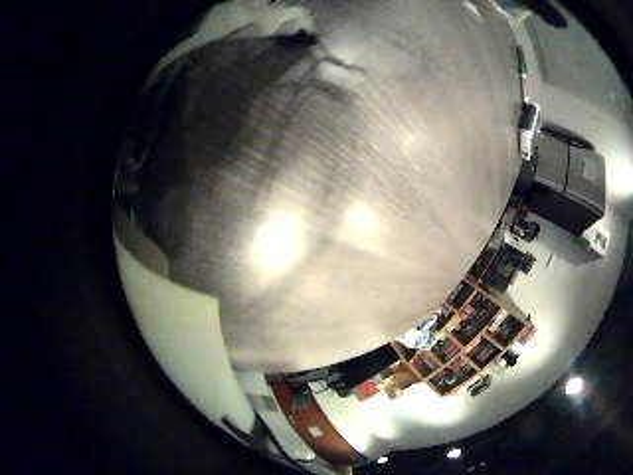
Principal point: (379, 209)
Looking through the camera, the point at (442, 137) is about 0.119 meters away.
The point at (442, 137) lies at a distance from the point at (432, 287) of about 0.284 meters.
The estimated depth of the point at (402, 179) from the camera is 0.113 meters.
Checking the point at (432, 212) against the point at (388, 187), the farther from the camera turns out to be the point at (432, 212).
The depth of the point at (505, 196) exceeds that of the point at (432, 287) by 0.118 meters.
